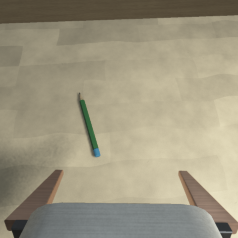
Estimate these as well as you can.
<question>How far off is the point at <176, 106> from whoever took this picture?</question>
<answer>about 33.6cm</answer>
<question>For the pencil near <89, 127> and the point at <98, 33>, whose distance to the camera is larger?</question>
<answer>the point at <98, 33></answer>
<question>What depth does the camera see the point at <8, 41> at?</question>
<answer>about 40.1cm</answer>
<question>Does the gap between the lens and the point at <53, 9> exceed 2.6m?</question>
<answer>nope</answer>
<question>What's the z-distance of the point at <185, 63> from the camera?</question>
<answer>about 38.1cm</answer>
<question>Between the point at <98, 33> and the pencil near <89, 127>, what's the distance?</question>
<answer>about 23.5cm</answer>
